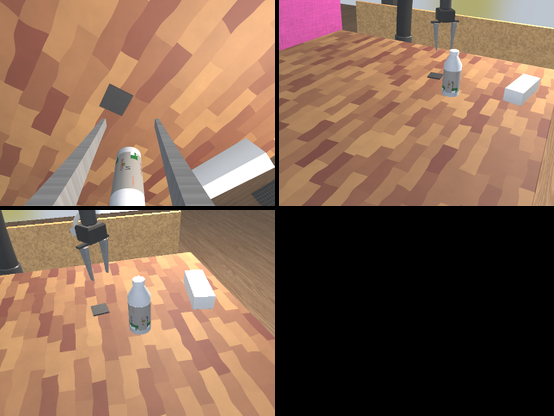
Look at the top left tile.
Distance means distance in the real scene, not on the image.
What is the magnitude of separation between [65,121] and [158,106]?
0.646 ft

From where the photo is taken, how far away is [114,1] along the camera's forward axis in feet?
0.530

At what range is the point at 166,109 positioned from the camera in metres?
0.234

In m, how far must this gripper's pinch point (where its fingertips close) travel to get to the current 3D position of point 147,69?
0.114

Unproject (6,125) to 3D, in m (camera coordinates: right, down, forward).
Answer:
(-0.270, 0.046, 0.232)

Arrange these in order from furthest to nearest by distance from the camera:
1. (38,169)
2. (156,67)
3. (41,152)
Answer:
(38,169), (41,152), (156,67)

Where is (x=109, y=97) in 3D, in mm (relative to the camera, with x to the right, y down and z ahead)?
(-52, -11, 213)

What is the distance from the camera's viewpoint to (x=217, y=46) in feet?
0.627

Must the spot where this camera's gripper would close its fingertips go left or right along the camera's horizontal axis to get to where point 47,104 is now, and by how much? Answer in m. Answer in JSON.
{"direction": "left", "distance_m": 0.167}

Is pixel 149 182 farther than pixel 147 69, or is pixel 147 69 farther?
pixel 149 182

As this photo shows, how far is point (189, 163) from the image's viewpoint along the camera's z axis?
0.301 meters

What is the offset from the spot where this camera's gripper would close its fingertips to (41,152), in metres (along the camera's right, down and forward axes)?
(-0.217, 0.094, 0.139)

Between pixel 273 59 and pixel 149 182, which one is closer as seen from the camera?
pixel 273 59

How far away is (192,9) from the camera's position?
169 mm

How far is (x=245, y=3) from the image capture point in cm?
17.0

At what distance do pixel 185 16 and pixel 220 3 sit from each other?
5.4 cm

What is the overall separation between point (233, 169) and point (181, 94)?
21.0cm

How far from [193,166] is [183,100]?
0.664 feet

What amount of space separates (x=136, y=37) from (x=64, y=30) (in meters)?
0.112

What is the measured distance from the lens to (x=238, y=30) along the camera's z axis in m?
0.183

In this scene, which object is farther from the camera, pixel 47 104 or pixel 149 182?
pixel 149 182

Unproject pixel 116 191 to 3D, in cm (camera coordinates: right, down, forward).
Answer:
(-3.4, 14.6, 18.5)

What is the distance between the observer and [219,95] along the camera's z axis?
227 mm

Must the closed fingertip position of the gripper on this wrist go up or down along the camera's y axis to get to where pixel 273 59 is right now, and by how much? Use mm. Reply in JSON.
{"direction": "up", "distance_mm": 101}

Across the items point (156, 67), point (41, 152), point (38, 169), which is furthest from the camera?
point (38, 169)

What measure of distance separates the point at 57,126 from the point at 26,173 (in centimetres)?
18.1

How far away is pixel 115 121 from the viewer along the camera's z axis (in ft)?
0.786
